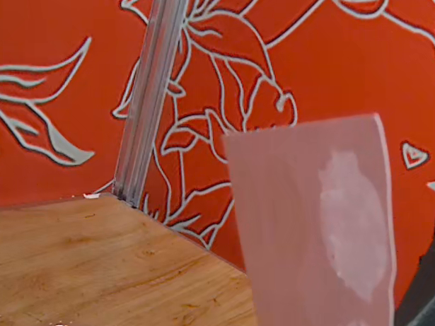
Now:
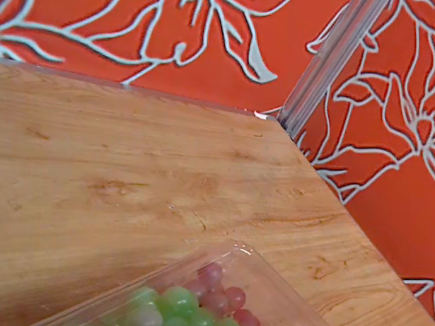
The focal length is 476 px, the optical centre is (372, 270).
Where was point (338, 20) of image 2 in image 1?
[135, 79]
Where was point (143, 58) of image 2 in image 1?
out of view
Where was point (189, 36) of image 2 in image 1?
out of view
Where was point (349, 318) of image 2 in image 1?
out of view
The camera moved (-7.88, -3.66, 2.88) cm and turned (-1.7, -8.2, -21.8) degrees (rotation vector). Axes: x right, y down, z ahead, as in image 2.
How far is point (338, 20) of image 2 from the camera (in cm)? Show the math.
Same point in image 1: (135, 79)
Lens distortion: small, but non-square pixels can throw off triangulation
Depth by eye ≈ 76.2 cm
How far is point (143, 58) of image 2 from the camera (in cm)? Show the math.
Same point in image 1: out of view, so can't triangulate
Depth by eye ≈ 58.3 cm
